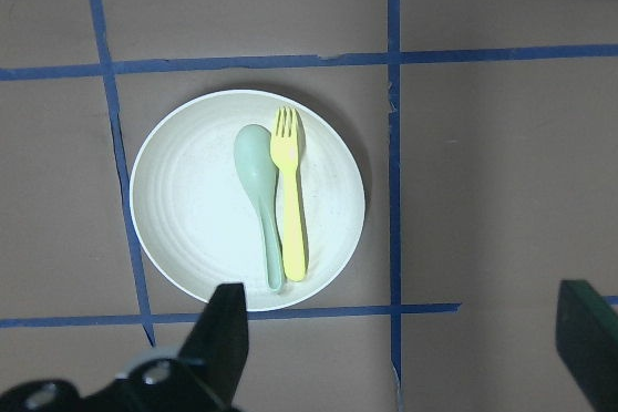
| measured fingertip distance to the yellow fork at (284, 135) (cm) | 29.1 |
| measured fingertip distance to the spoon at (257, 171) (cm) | 30.4 |
